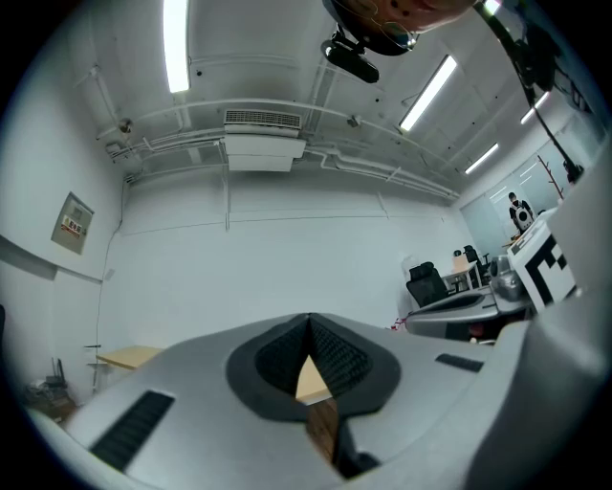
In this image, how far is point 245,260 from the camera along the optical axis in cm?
134.3

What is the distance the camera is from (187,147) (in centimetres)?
119.4

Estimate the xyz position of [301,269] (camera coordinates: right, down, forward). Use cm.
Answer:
(-5.1, 25.0, 147.1)

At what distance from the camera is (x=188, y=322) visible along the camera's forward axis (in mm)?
988

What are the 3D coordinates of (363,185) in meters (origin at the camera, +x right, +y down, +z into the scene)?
(0.987, -1.037, 2.288)

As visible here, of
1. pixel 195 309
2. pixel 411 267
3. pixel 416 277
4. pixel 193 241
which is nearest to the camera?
pixel 195 309

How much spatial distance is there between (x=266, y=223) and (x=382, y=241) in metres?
1.599

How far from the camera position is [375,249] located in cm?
183.9

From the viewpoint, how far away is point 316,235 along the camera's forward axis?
166.1 centimetres

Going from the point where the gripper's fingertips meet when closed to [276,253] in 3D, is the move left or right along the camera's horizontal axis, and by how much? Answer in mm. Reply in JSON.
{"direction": "left", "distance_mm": 313}

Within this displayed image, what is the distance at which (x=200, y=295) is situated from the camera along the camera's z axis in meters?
1.107

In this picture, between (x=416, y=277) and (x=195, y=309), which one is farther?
(x=416, y=277)

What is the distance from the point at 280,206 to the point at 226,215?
0.631 meters

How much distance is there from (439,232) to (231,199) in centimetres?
405.3

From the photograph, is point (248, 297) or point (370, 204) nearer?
point (248, 297)

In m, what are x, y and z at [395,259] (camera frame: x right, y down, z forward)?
(1.279, 0.211, 1.884)

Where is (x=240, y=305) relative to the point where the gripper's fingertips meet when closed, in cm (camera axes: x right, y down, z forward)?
(-60.6, 49.6, 107.5)

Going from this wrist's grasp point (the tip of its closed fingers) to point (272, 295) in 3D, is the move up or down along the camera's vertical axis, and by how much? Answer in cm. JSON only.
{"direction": "down", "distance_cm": 41.9}

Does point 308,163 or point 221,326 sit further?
point 308,163

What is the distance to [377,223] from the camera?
202.4cm

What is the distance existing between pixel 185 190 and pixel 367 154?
2.631 m

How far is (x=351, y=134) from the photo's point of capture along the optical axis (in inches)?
75.45

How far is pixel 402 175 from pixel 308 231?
6.415 feet

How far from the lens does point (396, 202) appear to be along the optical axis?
2397mm

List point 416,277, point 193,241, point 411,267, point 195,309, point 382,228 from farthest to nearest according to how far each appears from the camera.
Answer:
point 382,228, point 411,267, point 416,277, point 193,241, point 195,309

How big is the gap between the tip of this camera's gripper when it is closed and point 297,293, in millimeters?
1335

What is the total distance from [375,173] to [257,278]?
211.9 cm
